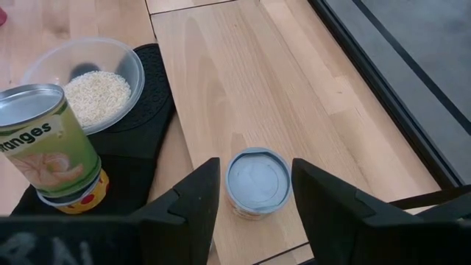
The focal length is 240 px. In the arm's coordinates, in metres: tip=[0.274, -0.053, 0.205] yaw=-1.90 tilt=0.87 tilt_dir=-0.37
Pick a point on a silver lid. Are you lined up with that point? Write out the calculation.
Silver lid: pixel (257, 173)
Spot straight below the gripper: (237, 226)
Gap right in the image ≈ 0.017 m
Gap up in the image ≈ 0.041 m
Image right, in the arm's axes = (cos(yaw), sin(yaw)) = (cos(-1.90), sin(-1.90)) = (-0.323, -0.946)
Image up, in the arm's axes = (-sin(yaw), cos(yaw)) = (0.946, -0.323)
Move = gap right × image right + gap up × image up = 0.017 × (-0.323, -0.946) + 0.041 × (0.946, -0.323) = (0.033, -0.029) m
Goal = tip + move = (0.274, -0.053) + (0.033, -0.029) = (0.307, -0.082) m
Length of the move = √(0.033² + (-0.029)²) = 0.044 m
Lined up (within 0.02 m)? 0.044 ≥ 0.02, so no
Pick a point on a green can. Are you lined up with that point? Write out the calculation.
Green can: pixel (46, 146)
Spot straight below the gripper: (237, 226)
Gap right in the image ≈ -0.176 m
Gap up in the image ≈ 0.055 m
Image right, in the arm's axes = (cos(yaw), sin(yaw)) = (cos(-1.90), sin(-1.90)) = (-0.323, -0.946)
Image up, in the arm's axes = (-sin(yaw), cos(yaw)) = (0.946, -0.323)
Move = gap right × image right + gap up × image up = -0.176 × (-0.323, -0.946) + 0.055 × (0.946, -0.323) = (0.109, 0.149) m
Goal = tip + move = (0.274, -0.053) + (0.109, 0.149) = (0.383, 0.096) m
Length of the move = √(0.109² + 0.149²) = 0.185 m
Lined up (within 0.02 m)? 0.185 ≥ 0.02, so no
